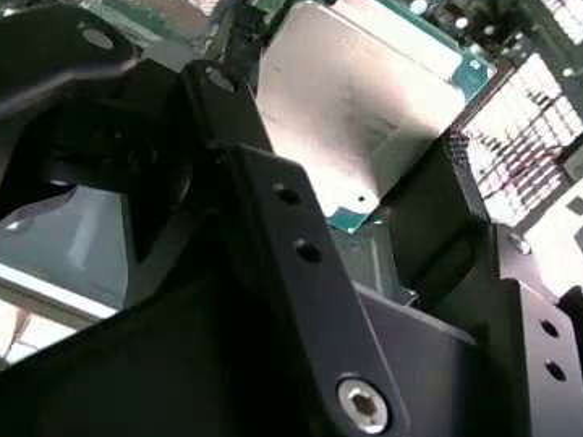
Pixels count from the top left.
What's the distance from my viewpoint to the point at (x=528, y=127)?
39.9 centimeters
Tell me which of the point at (x=512, y=154) and the point at (x=321, y=377) is more distant from the lens.
The point at (x=512, y=154)
What distance separates the point at (x=491, y=269) from the point at (x=562, y=398)?
3.5 centimeters
Relative to the camera, is the point at (x=227, y=199) farther off than the point at (x=68, y=293)? Answer yes or no.
No
What's the z-distance of the point at (x=562, y=398) from the camera?
8.8 centimeters
5.3 centimeters — is the point at (x=491, y=269) closer than that to the camera? Answer yes or no.
No
